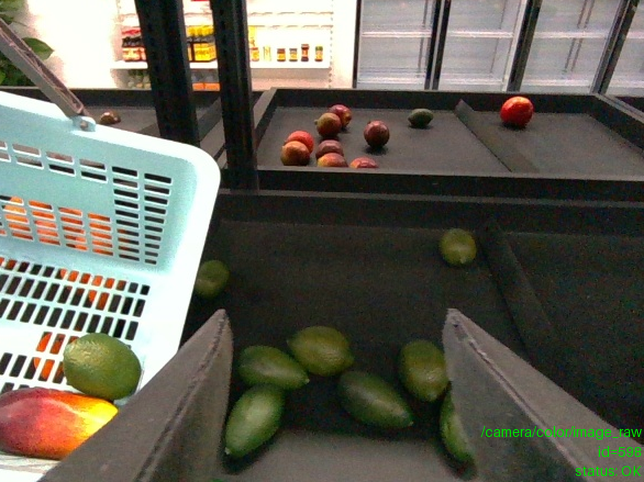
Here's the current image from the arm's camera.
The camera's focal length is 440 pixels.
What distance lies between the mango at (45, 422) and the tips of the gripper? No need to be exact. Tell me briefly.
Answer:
Around 38 cm to the mango at (45, 422).
